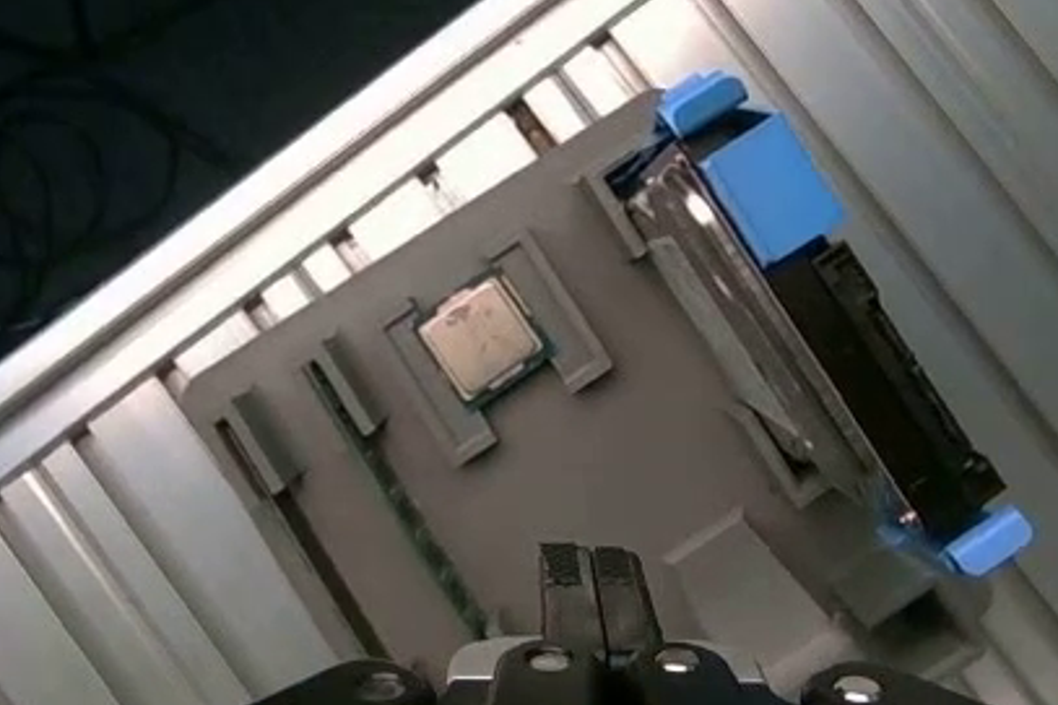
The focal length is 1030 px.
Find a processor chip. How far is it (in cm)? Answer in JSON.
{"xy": [482, 336], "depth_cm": 35.2}
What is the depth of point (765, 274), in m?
0.216
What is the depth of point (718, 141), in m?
0.219
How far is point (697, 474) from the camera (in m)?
0.360
